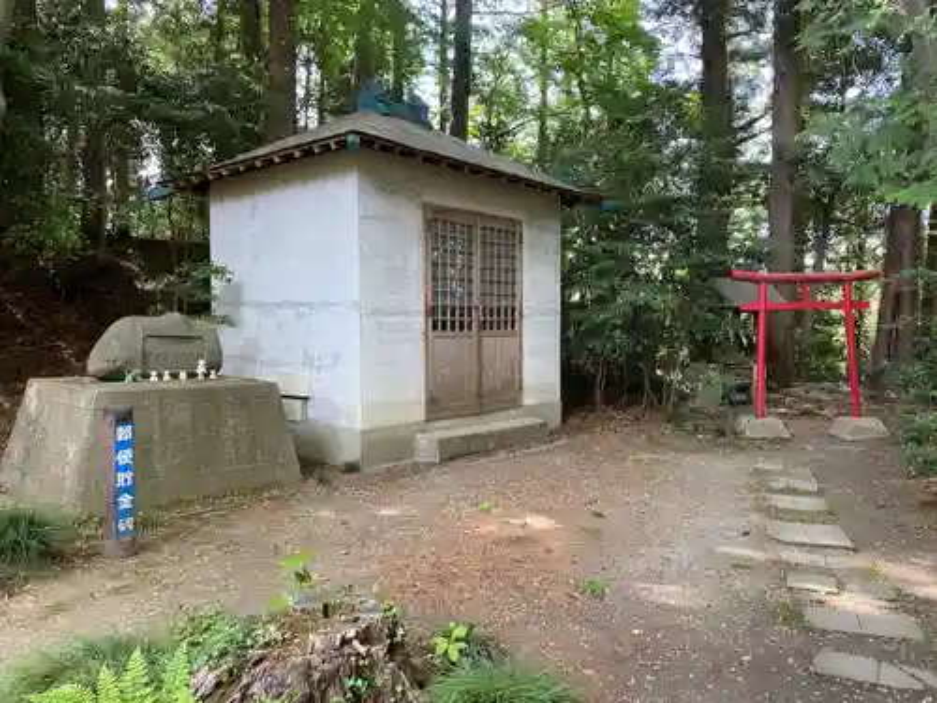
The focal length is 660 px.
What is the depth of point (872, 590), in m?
3.832
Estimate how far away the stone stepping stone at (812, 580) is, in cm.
390.6
